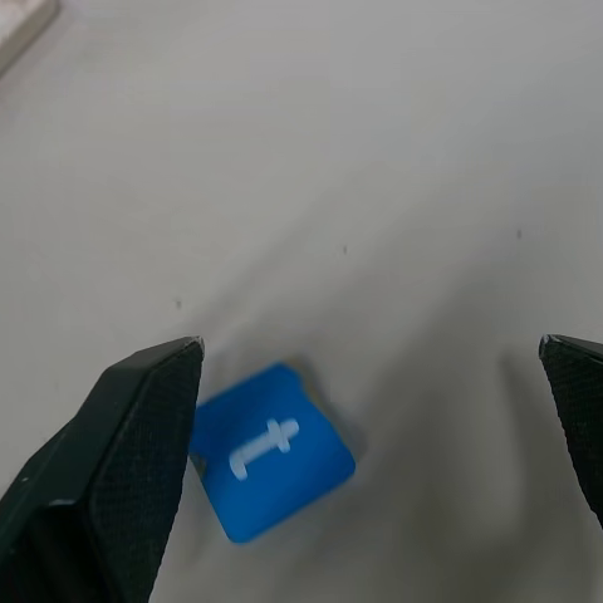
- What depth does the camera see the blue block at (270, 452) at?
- Estimated at 4.1 inches.
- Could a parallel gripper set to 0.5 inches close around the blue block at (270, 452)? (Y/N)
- N.
